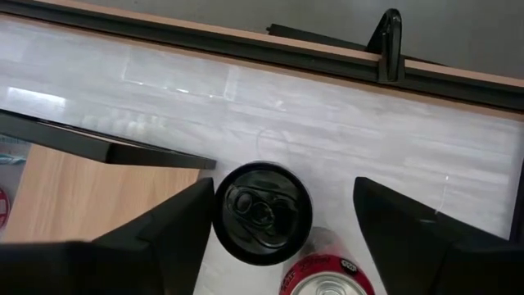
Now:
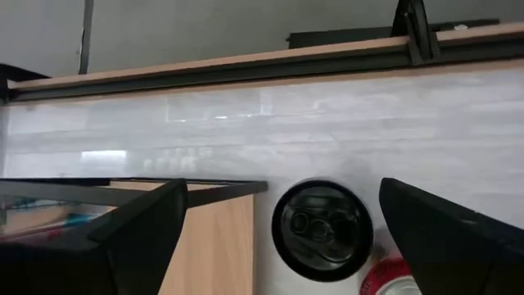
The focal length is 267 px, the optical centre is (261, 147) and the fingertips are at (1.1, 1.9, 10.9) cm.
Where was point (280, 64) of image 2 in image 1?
[259, 47]
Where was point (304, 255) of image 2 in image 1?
[240, 235]
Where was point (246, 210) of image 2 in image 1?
[189, 182]
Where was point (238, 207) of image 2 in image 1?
[181, 178]
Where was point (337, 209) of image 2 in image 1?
[283, 196]
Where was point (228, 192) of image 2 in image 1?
[175, 161]
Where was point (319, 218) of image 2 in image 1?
[263, 201]
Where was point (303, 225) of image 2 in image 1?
[245, 206]
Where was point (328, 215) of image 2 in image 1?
[273, 200]
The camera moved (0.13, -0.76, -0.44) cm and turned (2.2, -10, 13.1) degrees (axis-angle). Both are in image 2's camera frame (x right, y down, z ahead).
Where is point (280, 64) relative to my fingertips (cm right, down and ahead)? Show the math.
Match in image 1: (259, 47)
Lens distortion: small
With the camera's turn undone = (259, 47) rotated by (-2.2, 10, -13.1) degrees = (284, 56)
Disparity in y = 56 - 64 = -8 px, too small to triangulate
Depth ≈ 32.2 cm
Right of the camera = (x - centre x) * depth / focal length = (280 - 261) * 32.2 / 267 = 2.3 cm
Down from the camera = (y - centre y) * depth / focal length = (64 - 147) * 32.2 / 267 = -10.0 cm
Offset = (right, down, depth) - fingertips = (2.3, -10.0, 32.2) - (1.1, 1.9, 10.9) = (1.2, -11.9, 21.3) cm
Is that point where the fingertips would close? no
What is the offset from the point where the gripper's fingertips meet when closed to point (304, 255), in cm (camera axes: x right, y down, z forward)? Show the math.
Match in image 1: (240, 235)
Lens distortion: small
With the camera's turn undone = (240, 235) rotated by (-2.2, 10, -13.1) degrees = (309, 244)
Disparity in y = 244 - 255 = -11 px
Pixels from centre = 244 - 147 = 97 px
Depth = (focal length * move down - pixels from centre * move ahead) / disparity = (267 * (-0.76) - 97 * (-0.44)) / (-11) = (-202.92 - (-42.68)) / (-11) = -160.24 / (-11) = 14.6 cm
Right of the camera = (x - centre x) * depth / focal length = (304 - 261) * 14.6 / 267 = 2.4 cm
Down from the camera = (y - centre y) * depth / focal length = (255 - 147) * 14.6 / 267 = 5.9 cm
Offset = (right, down, depth) - fingertips = (2.4, 5.9, 14.6) - (1.1, 1.9, 10.9) = (1.3, 4.0, 3.7) cm
Is that point where the fingertips would close? no
